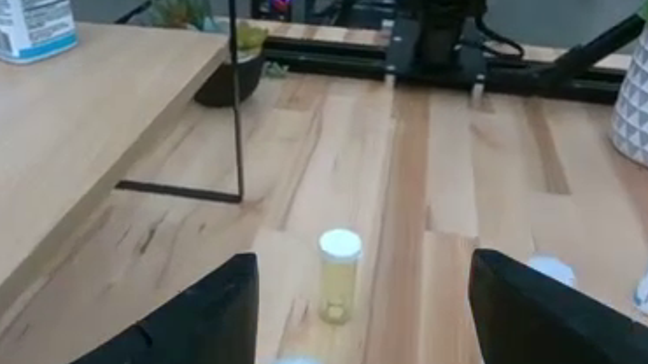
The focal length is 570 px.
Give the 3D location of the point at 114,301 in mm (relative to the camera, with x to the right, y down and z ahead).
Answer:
(-144, 83, 387)

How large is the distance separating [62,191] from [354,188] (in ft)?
1.029

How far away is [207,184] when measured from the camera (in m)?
0.511

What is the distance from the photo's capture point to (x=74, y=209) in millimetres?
231

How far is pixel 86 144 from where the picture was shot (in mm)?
271

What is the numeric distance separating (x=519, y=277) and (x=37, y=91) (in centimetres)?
30.5

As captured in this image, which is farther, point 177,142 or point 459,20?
point 459,20

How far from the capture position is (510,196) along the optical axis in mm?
516

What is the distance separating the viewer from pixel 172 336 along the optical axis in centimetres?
7.0

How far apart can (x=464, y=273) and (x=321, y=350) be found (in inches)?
5.23

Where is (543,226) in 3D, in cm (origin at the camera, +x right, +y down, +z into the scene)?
(18.5, 3.8, 48.2)

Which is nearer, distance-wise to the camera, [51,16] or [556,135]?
[51,16]

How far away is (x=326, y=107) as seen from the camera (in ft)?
2.152

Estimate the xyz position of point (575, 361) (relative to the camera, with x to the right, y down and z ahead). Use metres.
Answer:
(0.031, 0.022, 0.071)

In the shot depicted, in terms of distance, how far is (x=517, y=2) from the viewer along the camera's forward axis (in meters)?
3.776

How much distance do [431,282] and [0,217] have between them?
0.291 metres

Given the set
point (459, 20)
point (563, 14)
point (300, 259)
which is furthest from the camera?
point (563, 14)

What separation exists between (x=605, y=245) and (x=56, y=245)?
0.412 m

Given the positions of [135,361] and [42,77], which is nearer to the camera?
[135,361]

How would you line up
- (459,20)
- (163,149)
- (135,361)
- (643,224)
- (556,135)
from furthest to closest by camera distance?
(459,20) → (556,135) → (163,149) → (643,224) → (135,361)

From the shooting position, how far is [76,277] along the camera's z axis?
15.94 inches

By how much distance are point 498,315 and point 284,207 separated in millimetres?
399

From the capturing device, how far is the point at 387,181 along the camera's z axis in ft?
1.740
